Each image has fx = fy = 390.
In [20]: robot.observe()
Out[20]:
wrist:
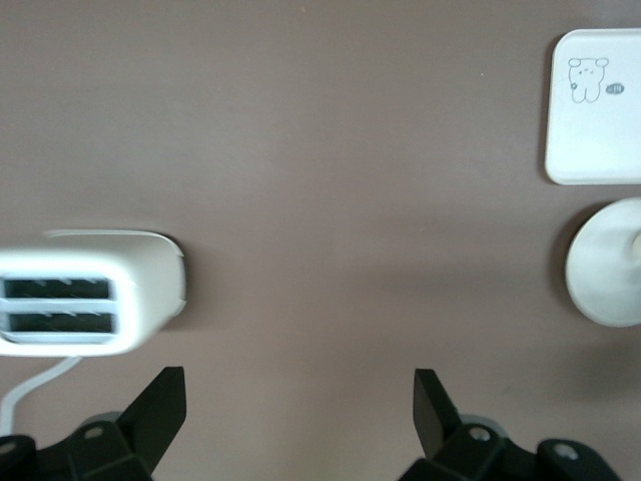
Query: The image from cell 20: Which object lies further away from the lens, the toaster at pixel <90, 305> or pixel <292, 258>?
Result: Pixel <292, 258>.
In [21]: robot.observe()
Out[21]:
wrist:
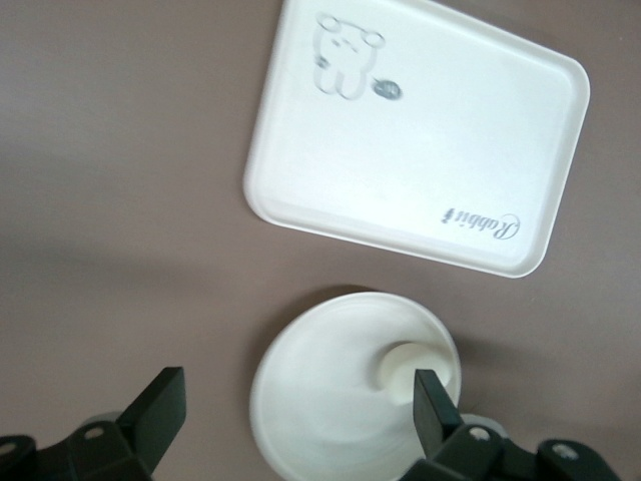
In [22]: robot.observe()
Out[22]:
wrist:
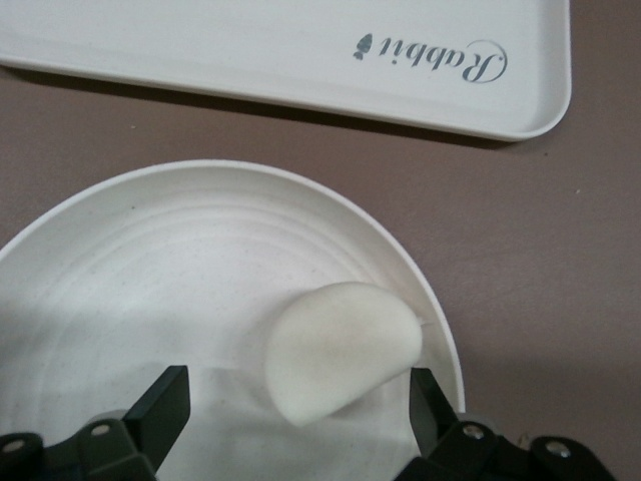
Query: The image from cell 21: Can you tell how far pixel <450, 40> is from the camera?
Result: 35.1 cm.
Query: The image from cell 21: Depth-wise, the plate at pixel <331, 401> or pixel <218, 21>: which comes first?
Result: Pixel <218, 21>.
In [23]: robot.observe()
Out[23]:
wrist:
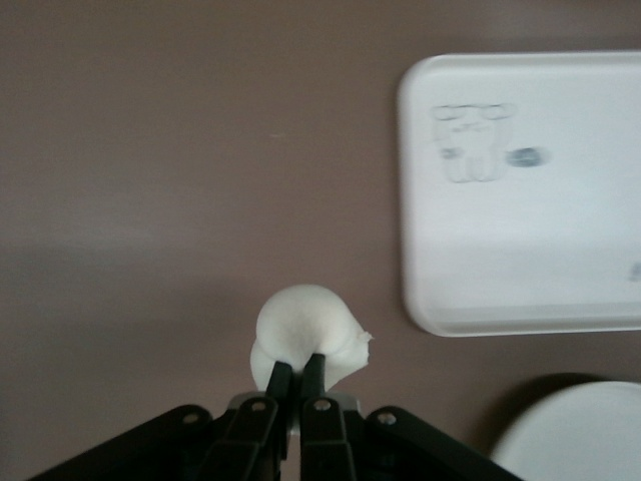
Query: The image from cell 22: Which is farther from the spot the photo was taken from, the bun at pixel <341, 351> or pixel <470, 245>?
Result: Pixel <470, 245>.
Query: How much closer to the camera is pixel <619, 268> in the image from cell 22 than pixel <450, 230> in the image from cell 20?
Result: 40.8 cm.
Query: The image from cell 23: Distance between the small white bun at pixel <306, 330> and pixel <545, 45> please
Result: 31.3 cm.
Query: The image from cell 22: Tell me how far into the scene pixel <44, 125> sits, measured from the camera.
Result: 17.5 cm.
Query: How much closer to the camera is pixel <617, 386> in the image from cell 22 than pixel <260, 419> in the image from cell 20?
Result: 46.2 cm.
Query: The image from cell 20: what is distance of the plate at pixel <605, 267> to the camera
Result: 61.9 cm.
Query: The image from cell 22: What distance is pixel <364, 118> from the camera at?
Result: 19.4 cm.
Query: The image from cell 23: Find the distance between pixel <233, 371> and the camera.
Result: 30.9 cm.
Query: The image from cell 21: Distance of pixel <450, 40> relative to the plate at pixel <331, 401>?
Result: 35.2 cm.
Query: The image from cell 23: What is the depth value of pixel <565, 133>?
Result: 31.1 cm.
